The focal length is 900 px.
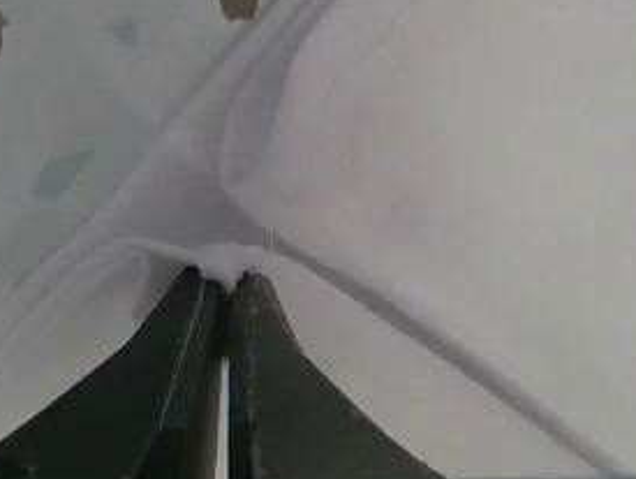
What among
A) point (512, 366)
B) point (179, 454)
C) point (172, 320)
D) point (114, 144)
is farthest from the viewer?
point (512, 366)

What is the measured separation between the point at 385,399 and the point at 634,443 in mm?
61

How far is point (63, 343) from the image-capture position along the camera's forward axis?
18.2 cm

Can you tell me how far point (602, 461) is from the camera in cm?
21.5

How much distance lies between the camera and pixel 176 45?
160 millimetres

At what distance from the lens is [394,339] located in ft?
0.63

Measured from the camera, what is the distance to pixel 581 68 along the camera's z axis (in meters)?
0.17

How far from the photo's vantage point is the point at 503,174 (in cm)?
18.1

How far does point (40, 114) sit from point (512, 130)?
90 mm

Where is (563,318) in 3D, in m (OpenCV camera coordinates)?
(0.052, 0.016, 0.197)

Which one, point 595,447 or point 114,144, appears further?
point 595,447

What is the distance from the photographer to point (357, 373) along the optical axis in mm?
195

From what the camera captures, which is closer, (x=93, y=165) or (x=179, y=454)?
(x=179, y=454)

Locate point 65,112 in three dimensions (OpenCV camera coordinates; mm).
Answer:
(-46, -23, 163)

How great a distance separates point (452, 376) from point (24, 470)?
0.451ft

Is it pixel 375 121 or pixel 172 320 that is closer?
pixel 172 320

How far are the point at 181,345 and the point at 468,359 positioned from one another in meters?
0.10

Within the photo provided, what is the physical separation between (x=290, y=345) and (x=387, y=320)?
8.3cm

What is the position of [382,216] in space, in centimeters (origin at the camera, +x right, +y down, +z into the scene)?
(1.3, -0.5, 18.1)

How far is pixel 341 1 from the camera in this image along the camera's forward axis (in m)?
0.16

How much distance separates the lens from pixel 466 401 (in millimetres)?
202

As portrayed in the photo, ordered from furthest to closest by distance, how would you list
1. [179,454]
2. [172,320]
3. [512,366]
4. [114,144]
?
1. [512,366]
2. [114,144]
3. [172,320]
4. [179,454]
